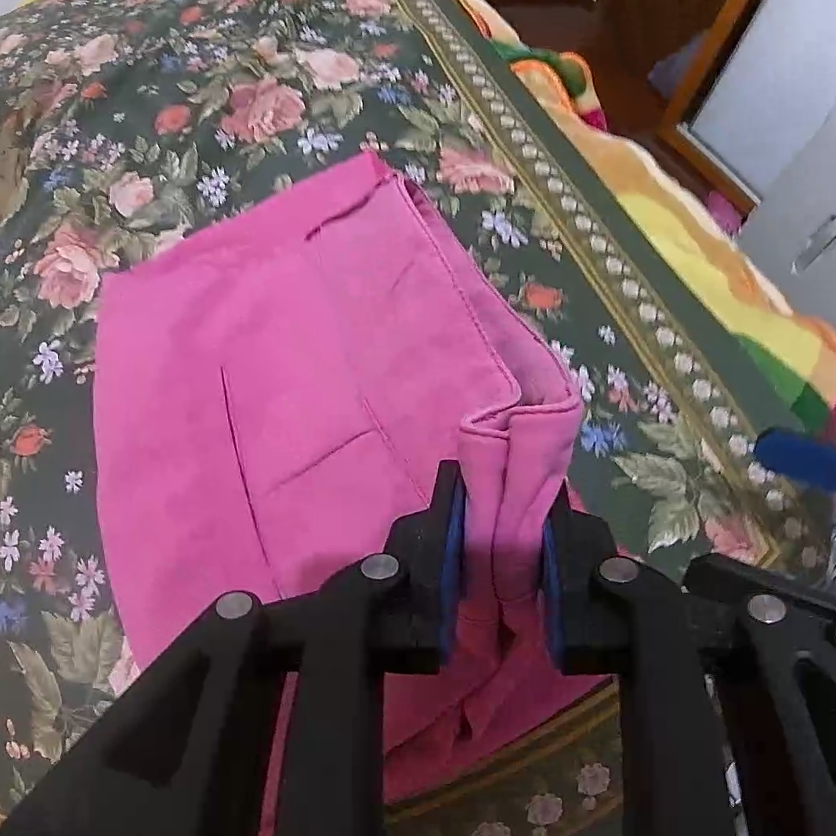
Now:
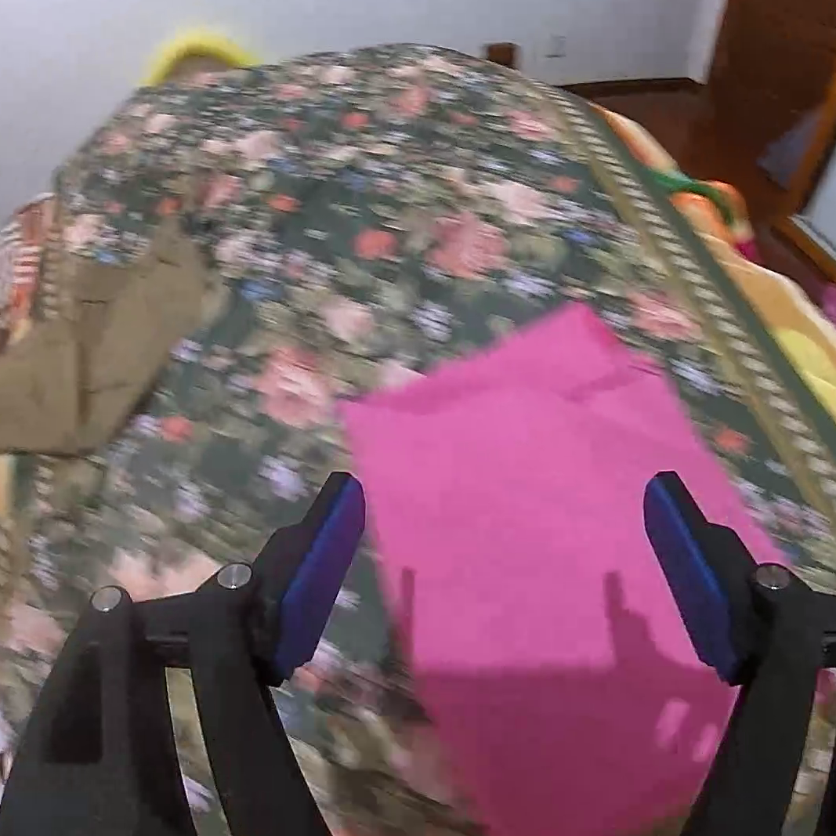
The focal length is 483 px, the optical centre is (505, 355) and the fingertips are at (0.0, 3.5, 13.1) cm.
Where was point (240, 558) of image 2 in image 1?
out of view
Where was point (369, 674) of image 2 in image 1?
[90, 569]
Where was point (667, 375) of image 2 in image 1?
[468, 226]
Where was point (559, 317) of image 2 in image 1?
[338, 165]
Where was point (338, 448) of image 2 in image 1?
[96, 323]
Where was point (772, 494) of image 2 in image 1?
[601, 365]
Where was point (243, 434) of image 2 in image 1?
[21, 321]
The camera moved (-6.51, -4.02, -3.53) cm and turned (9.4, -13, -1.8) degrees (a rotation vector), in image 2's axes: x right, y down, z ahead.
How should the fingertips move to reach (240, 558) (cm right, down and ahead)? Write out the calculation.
Same point in image 1: out of view, so can't triangulate
Depth ≈ 19.1 cm
Right of the camera ≈ -12.7 cm
Down from the camera ≈ 9.7 cm
Offset = (right, down, depth) − fingertips = (-12.7, 9.7, 19.1) − (0.0, 3.5, 13.1) = (-12.7, 6.2, 6.0) cm
Would closing now pinch that exact spot? no
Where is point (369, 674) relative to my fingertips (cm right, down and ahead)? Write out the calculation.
Same point in image 1: (90, 569)
Lens distortion: too large to triangulate
Depth ≈ 15.7 cm
Right of the camera ≈ -5.5 cm
Down from the camera ≈ 12.8 cm
Offset = (right, down, depth) − fingertips = (-5.5, 12.8, 15.7) − (0.0, 3.5, 13.1) = (-5.5, 9.3, 2.6) cm
Would closing now pinch that exact spot? no
